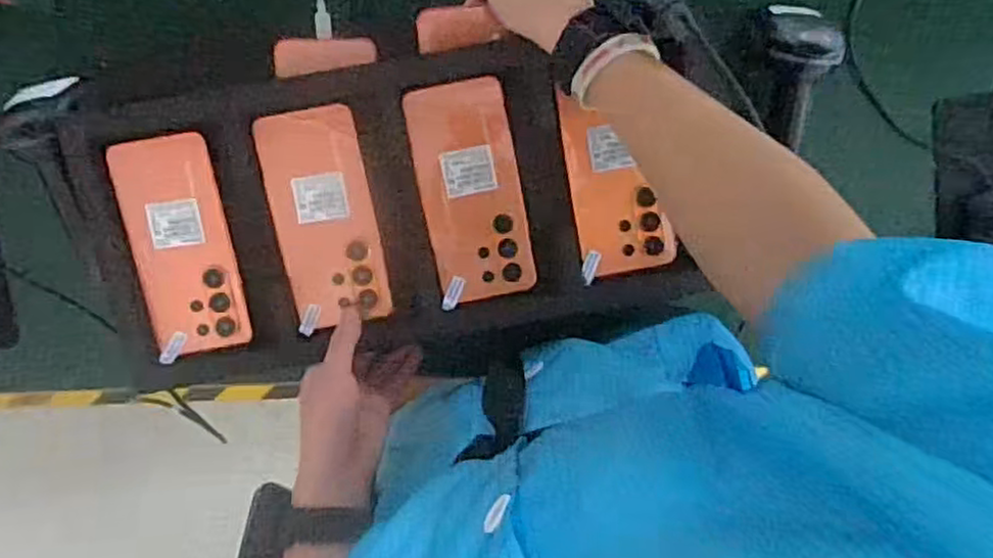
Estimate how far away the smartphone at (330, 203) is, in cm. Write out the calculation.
Edge pixels: (285, 113), (333, 326)
Physical span across the line of sight ≈ 17.0 cm
Span in the image = √((333 - 285)² + (326 - 113)²) = 218 px
Focal length ≈ 710 px
Distance from the camera = focal length × physical span / span in the image = 710 × 17.0 / 218 = 55.4 cm
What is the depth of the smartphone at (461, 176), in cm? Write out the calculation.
Edge pixels: (450, 82), (490, 297)
Physical span across the line of sight ≈ 17.1 cm
Span in the image = √((490 - 450)² + (297 - 82)²) = 219 px
Distance from the camera = focal length × physical span / span in the image = 710 × 17.1 / 219 = 55.4 cm
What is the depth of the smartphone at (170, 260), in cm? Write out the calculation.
Edge pixels: (151, 137), (209, 350)
Physical span across the line of sight ≈ 17.2 cm
Span in the image = √((209 - 151)² + (350 - 137)²) = 221 px
Distance from the camera = focal length × physical span / span in the image = 710 × 17.2 / 221 = 55.3 cm
